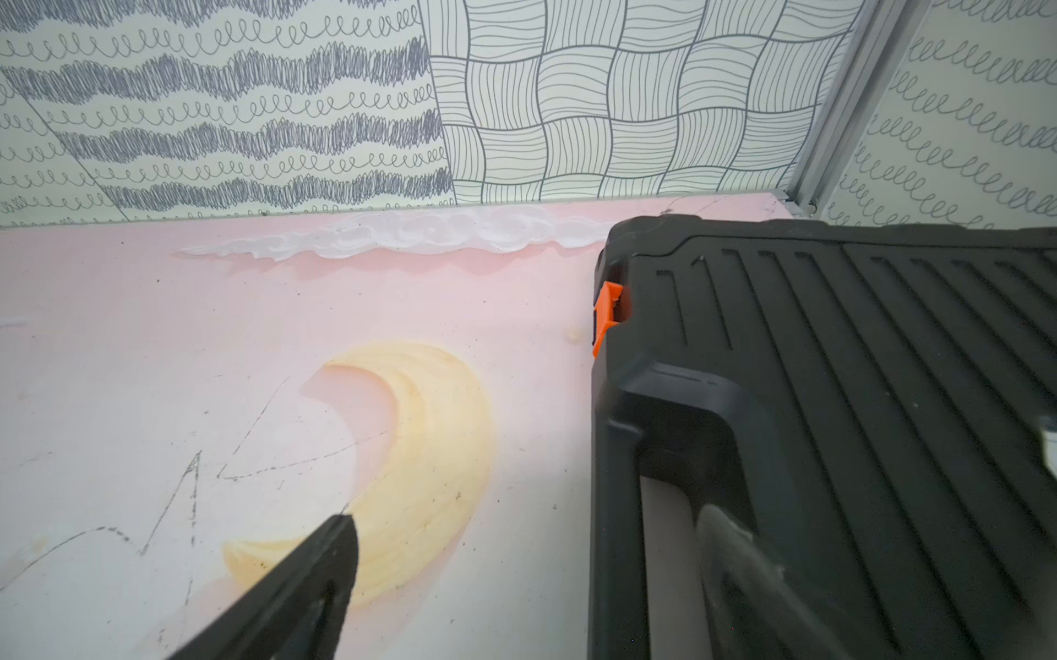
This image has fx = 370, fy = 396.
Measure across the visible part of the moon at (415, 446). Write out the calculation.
True size ~ 13.7 cm
Edge pixels: (405, 341), (427, 564)
Size in the image = sqrt((427 - 405)**2 + (564 - 341)**2) = 224 px
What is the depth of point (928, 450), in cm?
11.8
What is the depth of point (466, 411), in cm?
22.8
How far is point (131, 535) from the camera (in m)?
0.19
